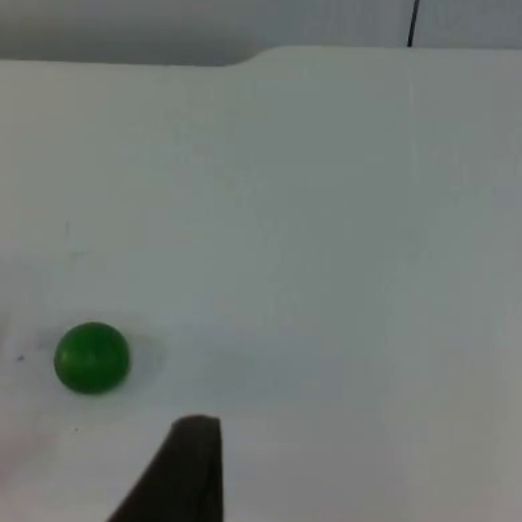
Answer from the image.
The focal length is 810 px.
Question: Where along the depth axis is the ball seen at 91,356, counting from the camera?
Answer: Approximately 480 millimeters

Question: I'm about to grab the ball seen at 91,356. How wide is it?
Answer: Approximately 45 millimeters

